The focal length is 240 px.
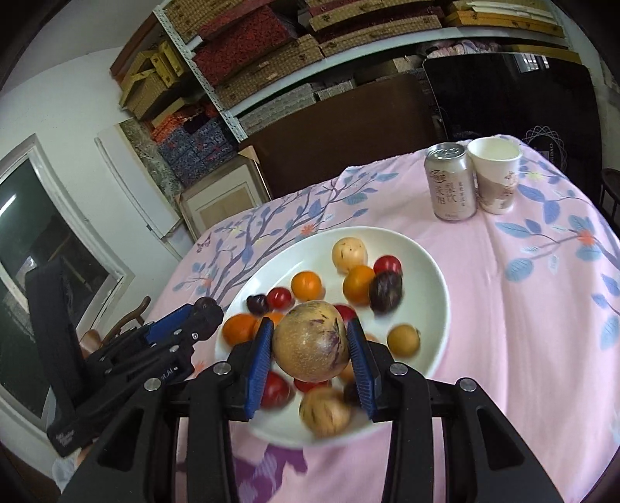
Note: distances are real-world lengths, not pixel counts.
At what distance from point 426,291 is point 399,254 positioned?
5.9 cm

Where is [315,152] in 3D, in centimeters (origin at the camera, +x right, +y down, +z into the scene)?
(1.8, -50.8, 100.5)

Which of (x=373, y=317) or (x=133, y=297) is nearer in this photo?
(x=373, y=317)

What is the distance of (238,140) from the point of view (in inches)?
41.93

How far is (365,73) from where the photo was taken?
0.81 meters

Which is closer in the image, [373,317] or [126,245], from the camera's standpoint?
[373,317]

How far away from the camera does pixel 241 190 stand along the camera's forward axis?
1.16m

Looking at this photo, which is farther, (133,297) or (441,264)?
(133,297)

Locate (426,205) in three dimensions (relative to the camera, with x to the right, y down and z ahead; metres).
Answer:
(0.169, -0.086, 0.315)

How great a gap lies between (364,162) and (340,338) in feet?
3.36

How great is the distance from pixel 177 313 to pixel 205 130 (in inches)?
51.47

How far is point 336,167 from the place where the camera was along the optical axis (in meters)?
1.03

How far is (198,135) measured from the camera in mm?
1132

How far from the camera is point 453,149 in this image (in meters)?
0.23

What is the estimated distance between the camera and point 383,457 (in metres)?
0.13

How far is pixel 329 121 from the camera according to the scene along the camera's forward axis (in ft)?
2.94

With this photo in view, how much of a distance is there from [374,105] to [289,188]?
577 millimetres

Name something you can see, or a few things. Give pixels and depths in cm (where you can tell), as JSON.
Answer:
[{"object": "drink can", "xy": [452, 182], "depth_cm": 23.1}, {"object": "pink tablecloth", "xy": [523, 310]}, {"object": "paper cup", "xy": [496, 180], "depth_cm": 20.2}]
